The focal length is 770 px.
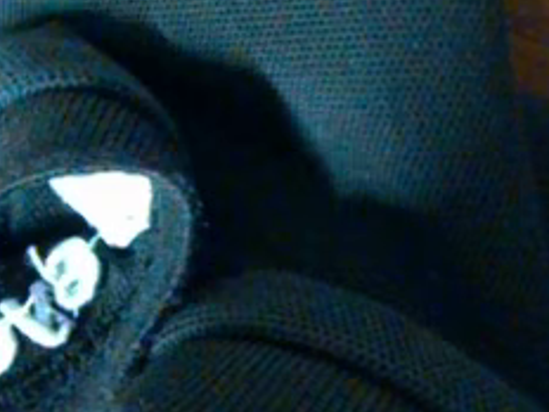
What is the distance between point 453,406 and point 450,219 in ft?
0.072

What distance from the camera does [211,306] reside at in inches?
3.42

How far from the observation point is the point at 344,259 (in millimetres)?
95

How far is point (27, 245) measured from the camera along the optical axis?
0.105 meters

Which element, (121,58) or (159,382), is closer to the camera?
(159,382)

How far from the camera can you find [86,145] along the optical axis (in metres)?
0.093

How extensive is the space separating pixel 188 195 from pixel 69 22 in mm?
31

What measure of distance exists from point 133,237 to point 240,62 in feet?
0.082

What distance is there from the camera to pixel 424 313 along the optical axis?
0.093m

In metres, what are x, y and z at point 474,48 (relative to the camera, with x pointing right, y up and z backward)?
(0.023, 0.018, -0.085)

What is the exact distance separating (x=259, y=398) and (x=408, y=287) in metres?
0.025

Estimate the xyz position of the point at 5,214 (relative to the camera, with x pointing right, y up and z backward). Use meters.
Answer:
(-0.032, -0.001, -0.103)

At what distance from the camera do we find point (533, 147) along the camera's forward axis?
9.8 centimetres

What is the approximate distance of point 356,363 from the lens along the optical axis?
78 mm

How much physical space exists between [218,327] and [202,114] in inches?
1.15

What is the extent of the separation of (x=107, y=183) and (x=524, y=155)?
0.166 ft

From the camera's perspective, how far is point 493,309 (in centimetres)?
9.1

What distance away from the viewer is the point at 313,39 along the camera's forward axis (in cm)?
8.9

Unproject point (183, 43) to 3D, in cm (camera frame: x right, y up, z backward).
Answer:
(-1.1, 2.0, -9.8)
